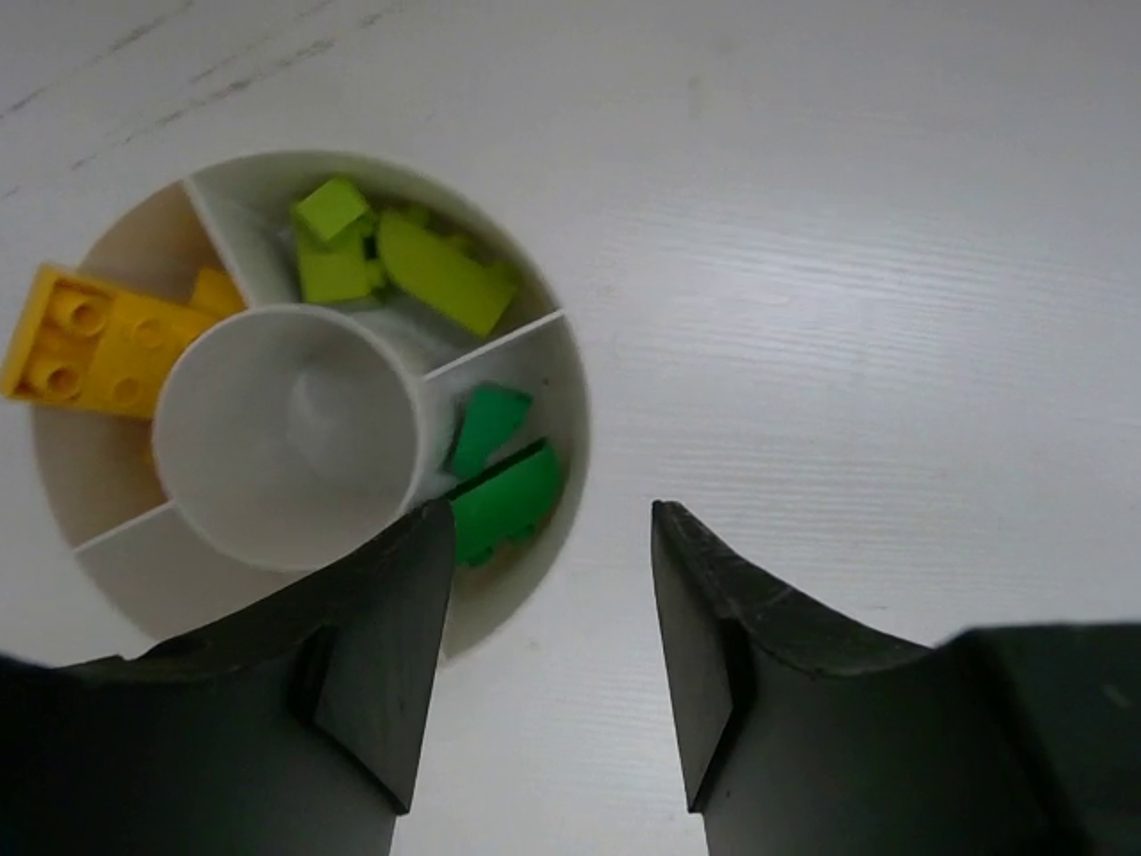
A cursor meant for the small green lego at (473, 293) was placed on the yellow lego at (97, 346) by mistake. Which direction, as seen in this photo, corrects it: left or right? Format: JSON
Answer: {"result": "right"}
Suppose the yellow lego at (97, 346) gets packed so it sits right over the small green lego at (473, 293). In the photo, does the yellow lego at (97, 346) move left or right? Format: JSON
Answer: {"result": "right"}
